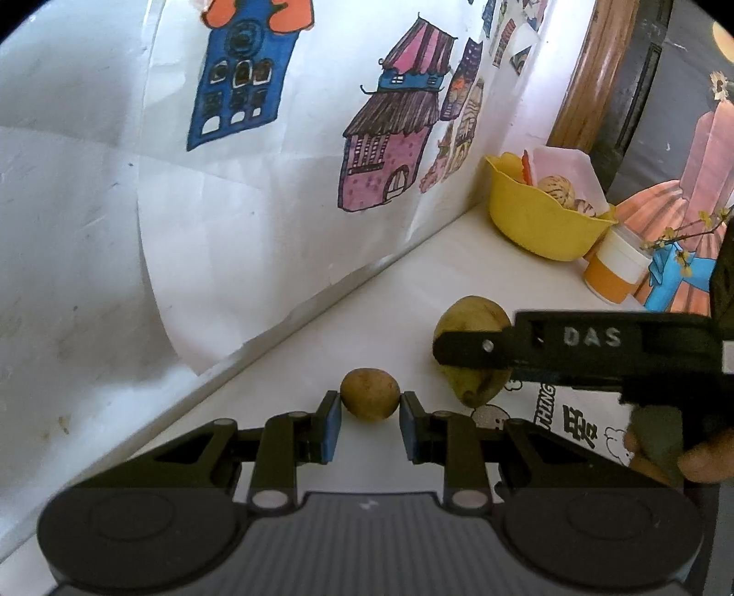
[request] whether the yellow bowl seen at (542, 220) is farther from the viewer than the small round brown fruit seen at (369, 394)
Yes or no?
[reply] yes
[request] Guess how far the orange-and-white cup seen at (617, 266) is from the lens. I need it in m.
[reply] 0.380 m
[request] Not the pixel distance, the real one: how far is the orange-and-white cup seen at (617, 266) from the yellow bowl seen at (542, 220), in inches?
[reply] 5.5 in
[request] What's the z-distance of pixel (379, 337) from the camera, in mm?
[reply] 227 mm
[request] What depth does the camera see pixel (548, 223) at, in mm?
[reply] 377 mm
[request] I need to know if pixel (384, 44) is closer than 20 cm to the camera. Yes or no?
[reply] yes
